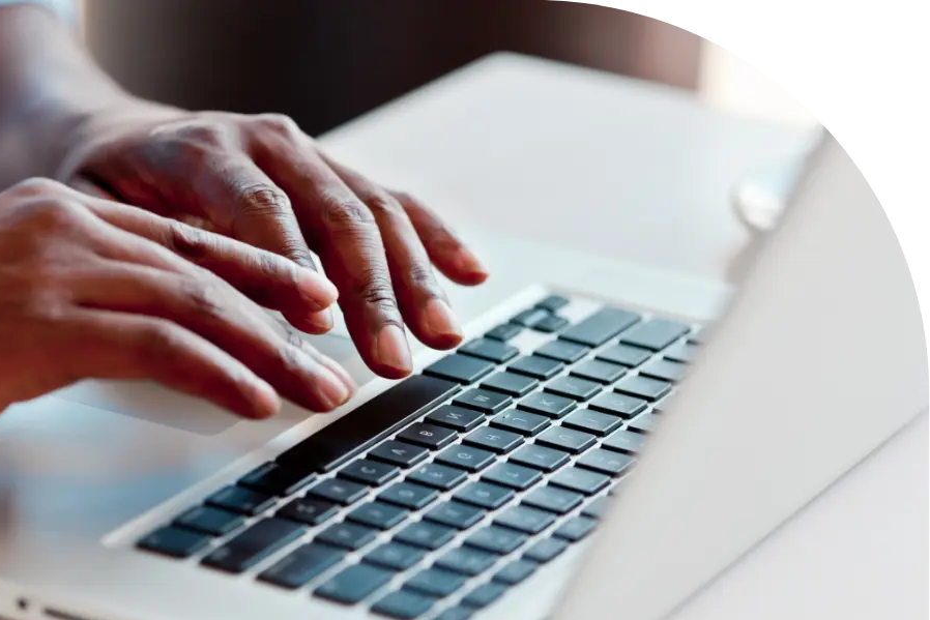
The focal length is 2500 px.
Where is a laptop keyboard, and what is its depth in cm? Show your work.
Pixel: (449, 473)
Edges: (137, 545), (696, 346)
Apparent size = sqrt((696 - 137)^2 + (545 - 346)^2) = 593 px
Physical size ≈ 19.4 cm
Distance = focal length * physical size / apparent size = 2500 * 19.4 / 593 = 81.8 cm
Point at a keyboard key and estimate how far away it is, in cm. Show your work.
Pixel: (369, 422)
Edges: (284, 465), (451, 382)
Apparent size = sqrt((451 - 284)^2 + (465 - 382)^2) = 186 px
Physical size ≈ 6.4 cm
Distance = focal length * physical size / apparent size = 2500 * 6.4 / 186 = 86.0 cm
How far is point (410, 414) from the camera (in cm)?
86.6
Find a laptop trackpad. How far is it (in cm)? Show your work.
Pixel: (187, 406)
Edges: (56, 395), (365, 365)
Apparent size = sqrt((365 - 56)^2 + (395 - 365)^2) = 310 px
Physical size ≈ 10.8 cm
Distance = focal length * physical size / apparent size = 2500 * 10.8 / 310 = 87.1 cm
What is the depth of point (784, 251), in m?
0.689
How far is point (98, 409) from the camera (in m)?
0.867
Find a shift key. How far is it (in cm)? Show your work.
Pixel: (254, 544)
Edges: (206, 565), (299, 524)
Apparent size = sqrt((299 - 206)^2 + (565 - 524)^2) = 102 px
Physical size ≈ 3.1 cm
Distance = focal length * physical size / apparent size = 2500 * 3.1 / 102 = 76.0 cm
